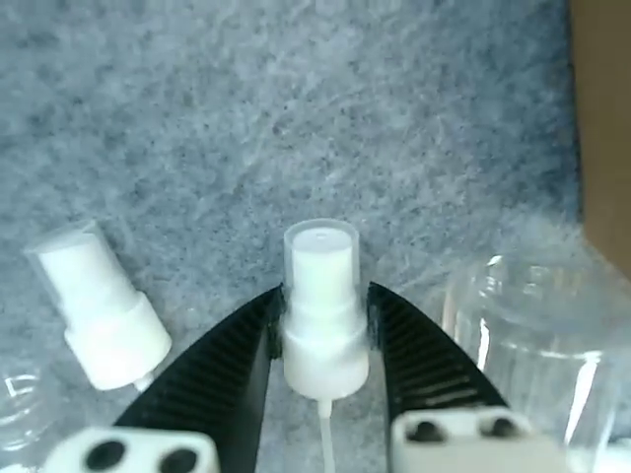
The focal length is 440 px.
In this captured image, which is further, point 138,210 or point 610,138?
point 138,210

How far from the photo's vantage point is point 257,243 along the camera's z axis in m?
0.120

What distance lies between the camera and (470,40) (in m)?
0.095

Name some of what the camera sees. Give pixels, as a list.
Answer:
- clear bottle (532, 335)

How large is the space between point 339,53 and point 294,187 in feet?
0.108

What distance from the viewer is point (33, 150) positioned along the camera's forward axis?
108 mm

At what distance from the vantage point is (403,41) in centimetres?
9.6

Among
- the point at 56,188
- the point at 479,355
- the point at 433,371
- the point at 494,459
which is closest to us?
the point at 494,459

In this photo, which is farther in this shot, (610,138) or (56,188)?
(56,188)

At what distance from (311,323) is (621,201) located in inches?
2.90

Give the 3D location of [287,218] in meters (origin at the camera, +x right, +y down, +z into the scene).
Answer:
(-0.007, -0.005, 0.116)

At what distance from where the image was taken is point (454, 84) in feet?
0.326

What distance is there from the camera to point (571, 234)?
11.7 centimetres

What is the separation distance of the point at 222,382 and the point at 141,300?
41mm

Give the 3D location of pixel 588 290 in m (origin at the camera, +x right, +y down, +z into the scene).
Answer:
(0.077, 0.015, 0.126)

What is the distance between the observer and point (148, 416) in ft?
0.275

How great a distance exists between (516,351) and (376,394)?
1.79 inches

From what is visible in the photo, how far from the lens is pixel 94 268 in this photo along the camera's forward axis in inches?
4.32
